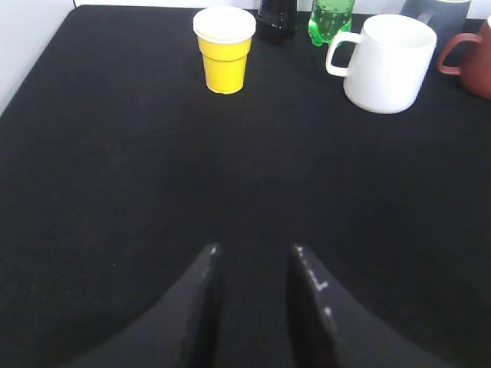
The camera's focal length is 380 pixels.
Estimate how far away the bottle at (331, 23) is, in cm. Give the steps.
Actual span ≈ 6.0 cm
Opposite edges: (308, 23), (350, 23)
Span in pixels = 350 - 308 = 42 px
Depth = focal length * actual span / span in pixels = 380 * 6.0 / 42 = 54.3 cm
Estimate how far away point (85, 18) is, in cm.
58.3
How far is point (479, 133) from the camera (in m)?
0.439
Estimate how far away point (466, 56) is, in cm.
49.8
